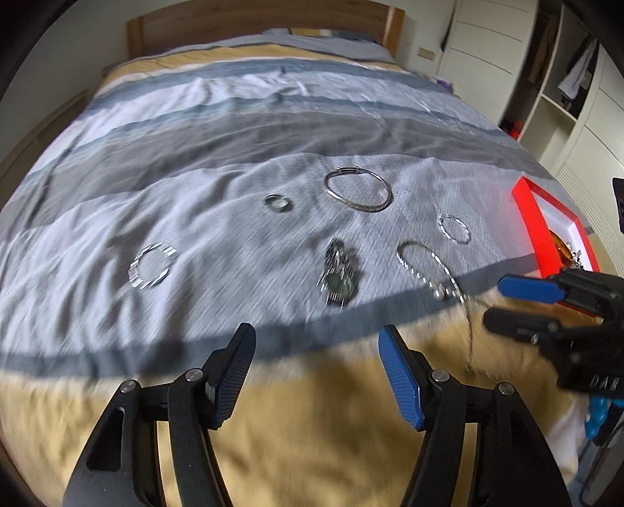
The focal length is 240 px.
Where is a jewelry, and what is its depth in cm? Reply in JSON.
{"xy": [341, 171], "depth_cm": 24.6}
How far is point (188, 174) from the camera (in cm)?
21.9
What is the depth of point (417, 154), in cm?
30.3
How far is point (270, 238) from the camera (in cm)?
18.1
